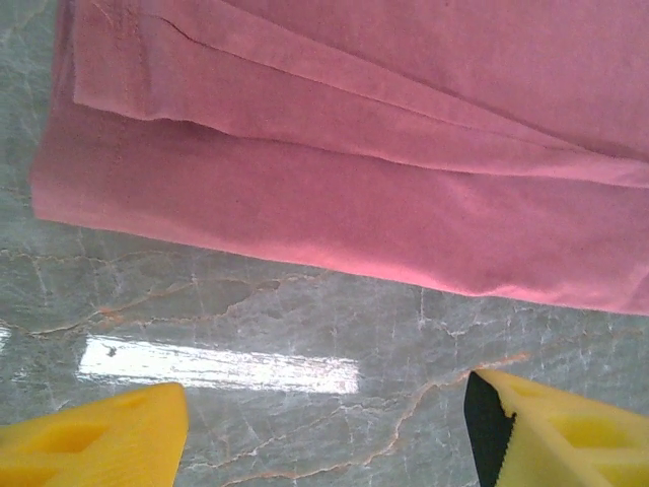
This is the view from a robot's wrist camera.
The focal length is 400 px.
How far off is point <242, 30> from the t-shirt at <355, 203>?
0.084 m.
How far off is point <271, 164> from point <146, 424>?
0.117 m.
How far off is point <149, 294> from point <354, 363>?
0.105 m.
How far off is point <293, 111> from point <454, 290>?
0.121 m.
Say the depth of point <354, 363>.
0.205 m.
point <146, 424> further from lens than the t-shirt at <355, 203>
No.
